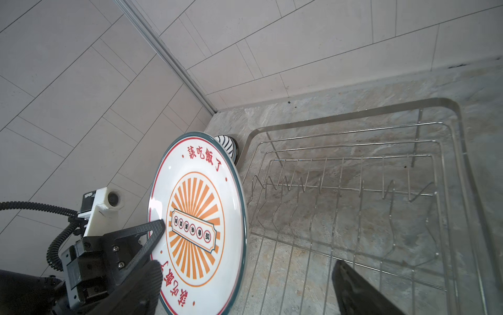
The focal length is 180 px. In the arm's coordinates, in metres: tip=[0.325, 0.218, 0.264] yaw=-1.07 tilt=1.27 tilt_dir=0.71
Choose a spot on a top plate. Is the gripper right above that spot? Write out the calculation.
Top plate: at (196, 196)
Spot straight below the gripper: (340, 314)
Error right in the picture ≈ -0.077 m
Error up in the picture ≈ 0.083 m
Picture right, in the arm's axes = (cos(yaw), sin(yaw)) = (cos(-1.07), sin(-1.07)) = (0.480, -0.877)
Picture up, in the arm's axes = (-sin(yaw), cos(yaw)) = (0.877, 0.480)
Move = error right × picture right + error up × picture up = -0.077 × (0.480, -0.877) + 0.083 × (0.877, 0.480) = (0.036, 0.107) m
New position = tip + move = (0.325, 0.218) + (0.036, 0.107) = (0.361, 0.325) m
Length of the move = √(0.036² + 0.107²) = 0.113 m
Lined up (within 0.02 m)? 0.113 ≥ 0.02, so no
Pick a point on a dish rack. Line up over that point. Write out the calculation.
Dish rack: at (360, 192)
Spot straight below the gripper: (340, 314)
Error right in the picture ≈ 0.089 m
Error up in the picture ≈ 0.155 m
Picture right, in the arm's axes = (cos(yaw), sin(yaw)) = (cos(-1.07), sin(-1.07)) = (0.480, -0.877)
Picture up, in the arm's axes = (-sin(yaw), cos(yaw)) = (0.877, 0.480)
Move = error right × picture right + error up × picture up = 0.089 × (0.480, -0.877) + 0.155 × (0.877, 0.480) = (0.179, -0.004) m
New position = tip + move = (0.325, 0.218) + (0.179, -0.004) = (0.504, 0.214) m
Length of the move = √(0.179² + (-0.004)²) = 0.179 m
Lined up already (within 0.02 m)? 0.179 ≥ 0.02, so no
